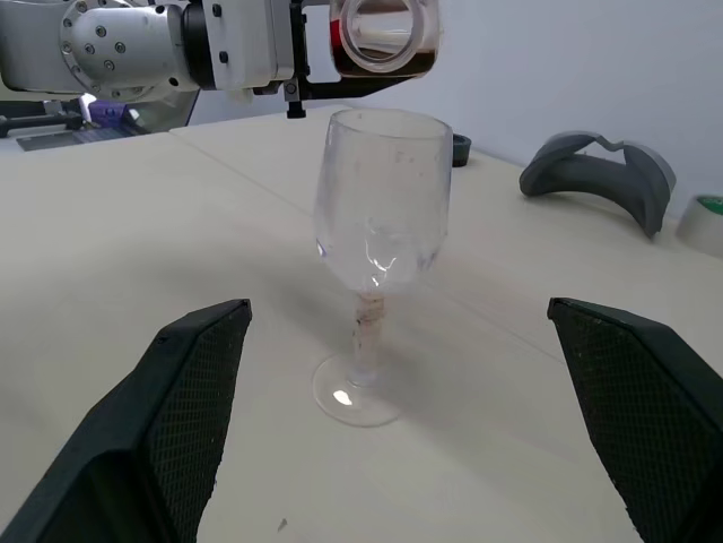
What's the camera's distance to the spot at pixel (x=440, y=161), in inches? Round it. Somewhere near 8 inches.
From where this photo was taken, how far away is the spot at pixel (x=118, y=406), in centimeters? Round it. Roughly 6 centimeters from the viewpoint.
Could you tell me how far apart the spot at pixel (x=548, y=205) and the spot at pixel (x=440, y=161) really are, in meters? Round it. Around 0.43 meters, point to point.
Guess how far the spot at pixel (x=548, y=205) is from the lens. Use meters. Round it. I'd say 0.57 meters.
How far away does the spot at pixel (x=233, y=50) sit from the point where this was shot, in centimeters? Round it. 23 centimeters, roughly.
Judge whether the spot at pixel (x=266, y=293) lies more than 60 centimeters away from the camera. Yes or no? no
